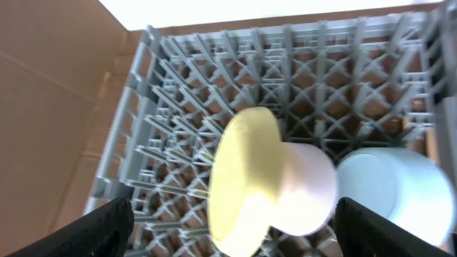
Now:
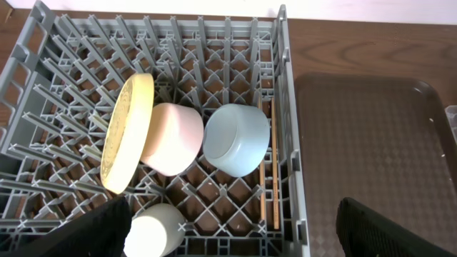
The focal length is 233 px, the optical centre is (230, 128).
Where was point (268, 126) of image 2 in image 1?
[451, 191]
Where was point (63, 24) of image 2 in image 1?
[168, 44]
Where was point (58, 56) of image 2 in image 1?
[163, 77]
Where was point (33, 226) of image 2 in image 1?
out of view
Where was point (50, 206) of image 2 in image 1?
[159, 240]
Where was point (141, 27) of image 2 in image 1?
[244, 38]
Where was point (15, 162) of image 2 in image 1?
[129, 189]
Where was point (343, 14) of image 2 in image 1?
out of view
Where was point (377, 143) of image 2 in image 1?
out of view
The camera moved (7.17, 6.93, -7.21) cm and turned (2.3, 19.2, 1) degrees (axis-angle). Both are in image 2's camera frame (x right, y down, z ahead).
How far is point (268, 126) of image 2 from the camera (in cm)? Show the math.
Same point in image 1: (451, 191)
Lens distortion: small
Corrected for the turn = (451, 191) rotated by (-2.3, -19.2, -1) degrees = (337, 185)
Disparity in x = 337 - 268 = 69 px
Pixels from centre = 337 - 230 = 107 px
Depth = (focal length * move right - pixels from centre * move ahead) / disparity = (233 * 7.17 - 107 * (-7.21)) / 69 = (1670.61 - (-771.47)) / 69 = 2442.08 / 69 = 35.4 cm
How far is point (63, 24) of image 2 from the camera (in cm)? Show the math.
Same point in image 1: (168, 44)
Lens distortion: small
Corrected for the turn = (168, 44) rotated by (-2.3, -19.2, -1) degrees = (72, 44)
Disparity in y = 44 - 24 = 20 px
Pixels from centre = 44 - 128 = -84 px
Depth = (focal length * move down - pixels from centre * move ahead) / disparity = (233 * 6.93 - (-84) * (-7.21)) / 20 = (1614.69 - 605.64) / 20 = 1009.05 / 20 = 50.5 cm
